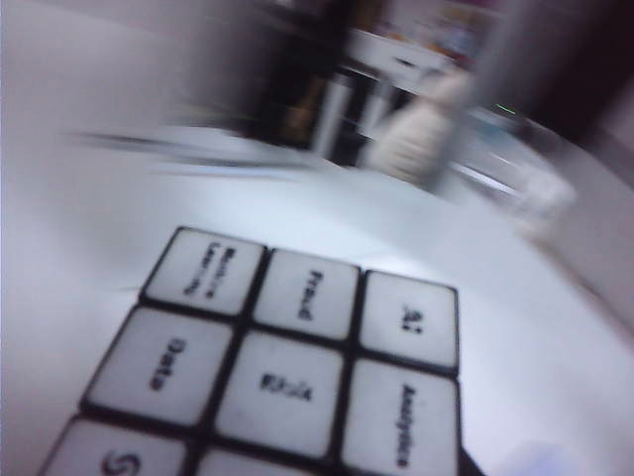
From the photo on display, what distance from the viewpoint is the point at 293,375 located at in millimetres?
72

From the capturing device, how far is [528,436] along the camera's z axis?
0.25 meters

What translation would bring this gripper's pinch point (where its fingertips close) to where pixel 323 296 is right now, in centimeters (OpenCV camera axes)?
(0.9, -2.7, -1.0)

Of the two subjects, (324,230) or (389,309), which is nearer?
(389,309)

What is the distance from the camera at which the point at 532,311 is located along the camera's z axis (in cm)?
37.2

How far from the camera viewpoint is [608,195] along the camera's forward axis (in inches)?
25.12

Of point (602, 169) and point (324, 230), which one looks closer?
point (324, 230)

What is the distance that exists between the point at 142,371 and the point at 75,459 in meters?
0.01

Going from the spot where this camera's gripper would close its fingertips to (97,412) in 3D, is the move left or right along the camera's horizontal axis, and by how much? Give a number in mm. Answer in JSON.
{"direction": "left", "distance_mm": 24}

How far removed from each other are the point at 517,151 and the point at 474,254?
0.908ft

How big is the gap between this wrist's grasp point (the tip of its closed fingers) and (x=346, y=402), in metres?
0.03

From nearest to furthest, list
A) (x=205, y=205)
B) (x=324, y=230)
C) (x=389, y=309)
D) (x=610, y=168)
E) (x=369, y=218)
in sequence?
(x=389, y=309), (x=205, y=205), (x=324, y=230), (x=369, y=218), (x=610, y=168)

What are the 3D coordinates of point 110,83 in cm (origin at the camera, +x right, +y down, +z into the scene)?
(-14.2, -10.3, 30.0)

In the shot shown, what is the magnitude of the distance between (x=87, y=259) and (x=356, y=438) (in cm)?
16.5

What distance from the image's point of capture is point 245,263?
88 millimetres

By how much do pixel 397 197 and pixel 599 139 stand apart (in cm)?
41.8

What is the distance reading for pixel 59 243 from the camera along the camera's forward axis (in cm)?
19.1

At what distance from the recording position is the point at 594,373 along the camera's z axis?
34.8cm

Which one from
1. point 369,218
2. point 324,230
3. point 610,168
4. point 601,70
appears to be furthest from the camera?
point 610,168

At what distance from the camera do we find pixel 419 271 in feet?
1.07

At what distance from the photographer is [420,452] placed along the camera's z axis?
0.07 metres

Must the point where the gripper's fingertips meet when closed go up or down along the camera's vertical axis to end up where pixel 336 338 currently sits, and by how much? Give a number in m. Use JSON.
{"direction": "up", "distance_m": 0.021}

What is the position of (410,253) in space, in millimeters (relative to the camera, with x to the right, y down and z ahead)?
(64, 11, 338)

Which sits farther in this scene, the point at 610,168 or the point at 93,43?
the point at 610,168

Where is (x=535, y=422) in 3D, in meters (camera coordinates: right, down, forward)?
(0.123, 0.108, 0.265)

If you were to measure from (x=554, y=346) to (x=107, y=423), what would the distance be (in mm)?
353

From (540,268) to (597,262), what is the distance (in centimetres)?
26.0
